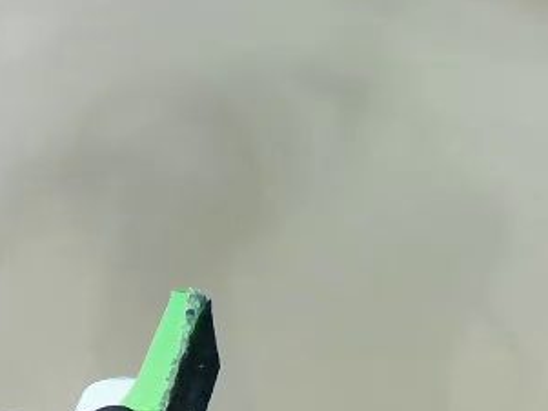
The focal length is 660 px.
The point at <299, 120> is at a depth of 44 centimetres.
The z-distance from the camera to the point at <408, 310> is 36 centimetres.
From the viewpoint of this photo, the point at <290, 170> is 42 centimetres away.
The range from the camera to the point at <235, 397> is 36 centimetres.
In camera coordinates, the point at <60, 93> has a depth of 51 centimetres.
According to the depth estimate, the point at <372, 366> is 35 centimetres from the camera.
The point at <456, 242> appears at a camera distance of 37 centimetres.
